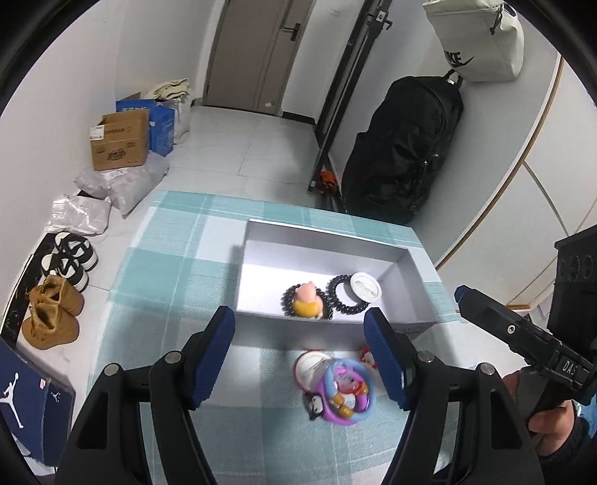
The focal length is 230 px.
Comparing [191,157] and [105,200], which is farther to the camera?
[191,157]

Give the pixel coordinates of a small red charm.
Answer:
[368,358]

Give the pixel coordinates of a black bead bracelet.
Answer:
(286, 299)

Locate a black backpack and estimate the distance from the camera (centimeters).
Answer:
(403,149), 43.4 centimeters

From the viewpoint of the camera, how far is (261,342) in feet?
0.59

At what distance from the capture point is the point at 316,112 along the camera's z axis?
2114 millimetres

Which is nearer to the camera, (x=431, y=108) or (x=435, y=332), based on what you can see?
(x=435, y=332)

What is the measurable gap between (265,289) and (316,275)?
0.06 meters

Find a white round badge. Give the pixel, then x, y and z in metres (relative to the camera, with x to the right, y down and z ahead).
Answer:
[366,287], at (0.079, 0.039, 0.255)

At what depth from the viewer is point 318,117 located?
82.46 inches

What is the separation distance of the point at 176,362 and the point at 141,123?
102.3cm

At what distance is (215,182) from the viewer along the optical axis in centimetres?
105.8

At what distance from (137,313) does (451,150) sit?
670 millimetres

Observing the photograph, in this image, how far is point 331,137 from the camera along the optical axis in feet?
3.23

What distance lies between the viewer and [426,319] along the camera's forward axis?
0.642 feet

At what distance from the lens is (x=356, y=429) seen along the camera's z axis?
0.15 meters

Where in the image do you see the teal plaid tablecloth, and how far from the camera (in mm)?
(168, 284), 203 mm

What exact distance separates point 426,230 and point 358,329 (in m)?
0.48

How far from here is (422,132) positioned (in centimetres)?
38.4

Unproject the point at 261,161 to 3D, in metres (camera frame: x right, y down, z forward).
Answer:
(-0.226, -0.569, 1.321)

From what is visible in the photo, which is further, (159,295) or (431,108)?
(431,108)

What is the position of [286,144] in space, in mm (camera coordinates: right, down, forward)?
(-85, -833, 1613)

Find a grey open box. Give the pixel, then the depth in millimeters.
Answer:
[321, 239], 230 millimeters
